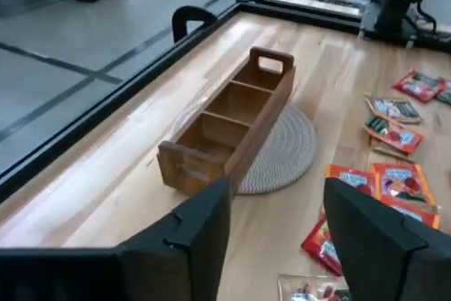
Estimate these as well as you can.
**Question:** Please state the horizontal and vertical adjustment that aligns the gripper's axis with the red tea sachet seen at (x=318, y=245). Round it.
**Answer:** It's 2in right and 5in down in the gripper's frame.

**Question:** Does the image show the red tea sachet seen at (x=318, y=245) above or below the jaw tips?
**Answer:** In the image, the red tea sachet seen at (x=318, y=245) is below the jaw tips.

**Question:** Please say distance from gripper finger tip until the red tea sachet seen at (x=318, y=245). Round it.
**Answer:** 8in from the fingertips.

